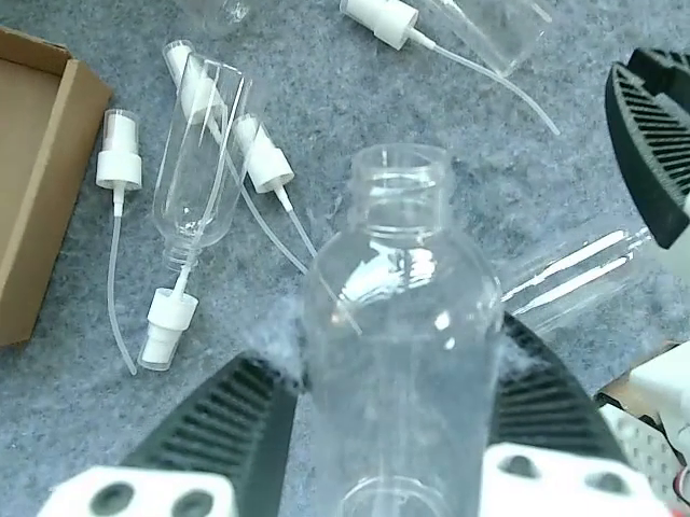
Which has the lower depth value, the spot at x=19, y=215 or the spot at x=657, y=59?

spot at x=657, y=59

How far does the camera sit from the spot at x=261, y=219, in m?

0.286

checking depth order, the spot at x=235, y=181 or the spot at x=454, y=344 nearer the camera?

spot at x=454, y=344

